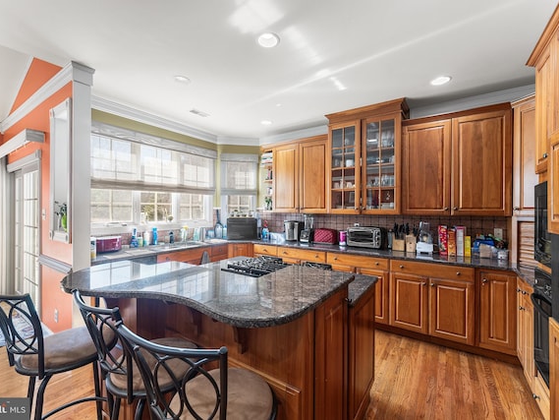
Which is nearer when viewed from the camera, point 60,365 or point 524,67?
point 60,365

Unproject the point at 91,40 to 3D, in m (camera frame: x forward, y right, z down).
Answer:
(2.07, -1.48, -1.33)

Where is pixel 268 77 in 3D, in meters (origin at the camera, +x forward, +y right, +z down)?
(2.65, -0.11, -1.32)

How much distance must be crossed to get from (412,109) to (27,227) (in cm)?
536

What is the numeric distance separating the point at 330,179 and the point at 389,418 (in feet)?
8.83

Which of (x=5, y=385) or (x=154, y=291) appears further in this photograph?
(x=5, y=385)

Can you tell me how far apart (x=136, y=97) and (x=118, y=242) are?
5.84 ft

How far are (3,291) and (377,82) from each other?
5.87m

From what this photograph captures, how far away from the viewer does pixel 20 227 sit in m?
3.83

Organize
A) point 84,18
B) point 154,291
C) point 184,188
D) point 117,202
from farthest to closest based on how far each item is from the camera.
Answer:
point 184,188
point 117,202
point 84,18
point 154,291

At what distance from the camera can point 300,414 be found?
114 centimetres

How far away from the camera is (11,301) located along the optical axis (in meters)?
1.39

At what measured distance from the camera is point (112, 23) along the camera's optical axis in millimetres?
1879

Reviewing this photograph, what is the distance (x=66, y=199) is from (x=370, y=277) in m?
2.92

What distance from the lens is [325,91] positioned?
2995 mm

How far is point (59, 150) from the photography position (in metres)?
2.68

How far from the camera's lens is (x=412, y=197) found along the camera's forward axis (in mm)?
3211

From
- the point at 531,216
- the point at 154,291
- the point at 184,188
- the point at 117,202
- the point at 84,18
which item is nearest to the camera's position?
the point at 154,291

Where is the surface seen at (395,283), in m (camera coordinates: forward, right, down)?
(2.98, 1.29, 0.82)

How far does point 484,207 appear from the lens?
2814mm

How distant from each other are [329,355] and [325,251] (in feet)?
7.27

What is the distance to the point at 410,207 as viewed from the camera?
10.6ft

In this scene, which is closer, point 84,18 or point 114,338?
point 114,338
